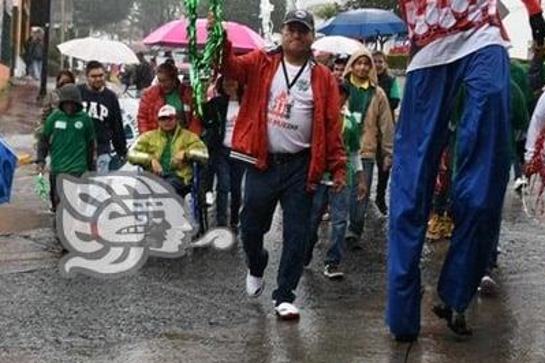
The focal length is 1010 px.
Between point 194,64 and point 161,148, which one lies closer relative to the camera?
point 194,64

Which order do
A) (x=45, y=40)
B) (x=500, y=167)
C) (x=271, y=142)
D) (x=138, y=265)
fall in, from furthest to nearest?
(x=45, y=40), (x=138, y=265), (x=271, y=142), (x=500, y=167)

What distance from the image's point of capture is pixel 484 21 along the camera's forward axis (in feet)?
16.2

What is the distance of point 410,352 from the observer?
4.90 meters

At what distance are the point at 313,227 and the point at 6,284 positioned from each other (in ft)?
7.71

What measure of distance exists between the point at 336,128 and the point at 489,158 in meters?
1.20

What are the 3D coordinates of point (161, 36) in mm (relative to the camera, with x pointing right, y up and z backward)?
(-1245, 1637, -11323)

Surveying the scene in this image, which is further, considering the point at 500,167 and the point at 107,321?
the point at 107,321

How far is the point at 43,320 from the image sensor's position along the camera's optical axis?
603 cm

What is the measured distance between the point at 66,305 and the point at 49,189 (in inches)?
128

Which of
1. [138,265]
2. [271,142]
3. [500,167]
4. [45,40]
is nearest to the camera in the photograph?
[500,167]

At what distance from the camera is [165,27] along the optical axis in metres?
11.7

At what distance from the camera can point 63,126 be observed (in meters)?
8.84

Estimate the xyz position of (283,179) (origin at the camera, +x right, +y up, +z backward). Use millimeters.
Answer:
(62, 12, -5804)

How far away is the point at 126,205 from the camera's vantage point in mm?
9030

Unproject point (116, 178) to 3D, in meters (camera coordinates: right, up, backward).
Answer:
(-1.42, 0.03, -9.19)

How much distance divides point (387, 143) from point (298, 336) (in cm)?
376

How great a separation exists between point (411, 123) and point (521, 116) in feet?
8.87

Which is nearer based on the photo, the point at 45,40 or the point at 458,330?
the point at 458,330

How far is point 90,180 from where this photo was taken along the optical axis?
9.15m

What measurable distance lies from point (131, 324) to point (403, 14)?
2.34 m

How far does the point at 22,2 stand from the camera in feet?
118

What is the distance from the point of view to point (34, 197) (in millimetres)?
11857
